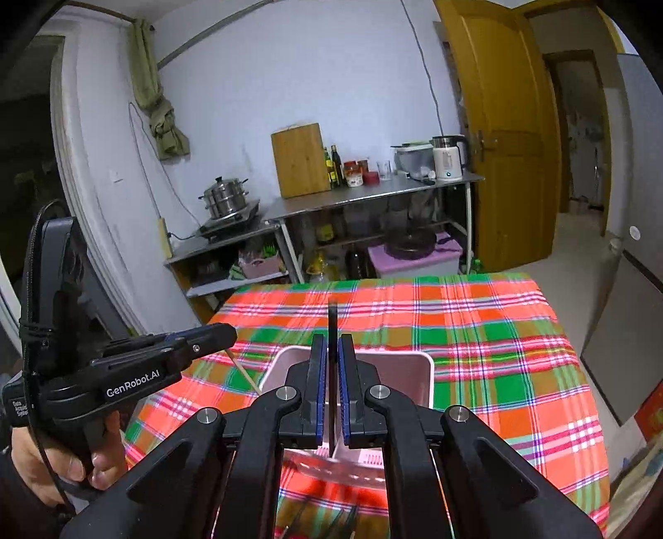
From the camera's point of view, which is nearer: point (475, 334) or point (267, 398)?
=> point (267, 398)
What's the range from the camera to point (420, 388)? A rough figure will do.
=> about 20 cm
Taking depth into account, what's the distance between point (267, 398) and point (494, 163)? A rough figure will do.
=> about 162 cm
